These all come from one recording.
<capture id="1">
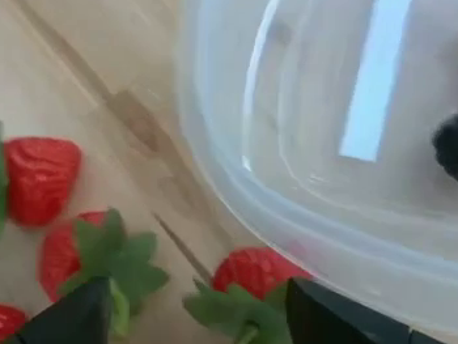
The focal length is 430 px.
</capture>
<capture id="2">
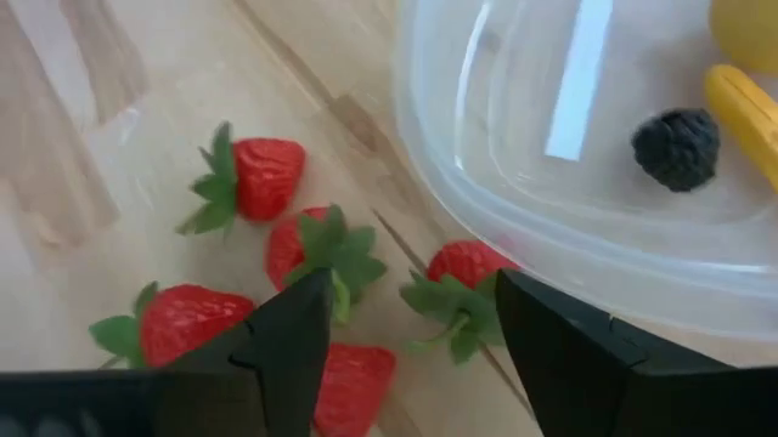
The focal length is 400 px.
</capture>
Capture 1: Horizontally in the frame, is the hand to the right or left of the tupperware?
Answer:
left
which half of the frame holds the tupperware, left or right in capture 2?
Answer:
right
